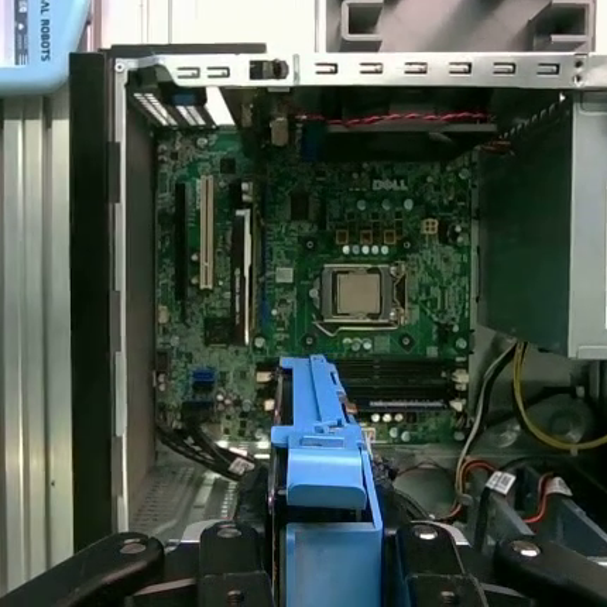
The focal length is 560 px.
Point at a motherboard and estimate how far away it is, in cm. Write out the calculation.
Location: (292, 253)
Endpoints: (158, 285), (470, 290)
Size in pixels = sqrt((470 - 158)^2 + (290 - 285)^2) = 312 px
Physical size: about 24.2 cm
Distance from the camera = focal length * physical size / size in pixels = 560 * 24.2 / 312 = 43.4 cm
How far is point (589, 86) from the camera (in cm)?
27.6
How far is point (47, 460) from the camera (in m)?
0.464
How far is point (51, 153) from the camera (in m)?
0.450
